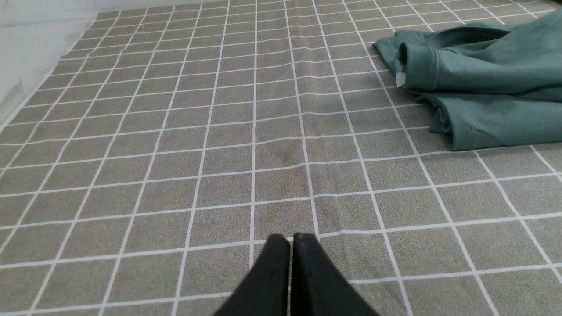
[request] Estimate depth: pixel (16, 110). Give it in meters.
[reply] Pixel (16, 110) sits about 0.470 m away.
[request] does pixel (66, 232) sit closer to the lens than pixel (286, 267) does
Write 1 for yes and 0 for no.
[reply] 0
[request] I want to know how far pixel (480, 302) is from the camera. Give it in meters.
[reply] The depth is 0.234 m.
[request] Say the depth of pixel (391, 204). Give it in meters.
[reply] That's 0.299 m.
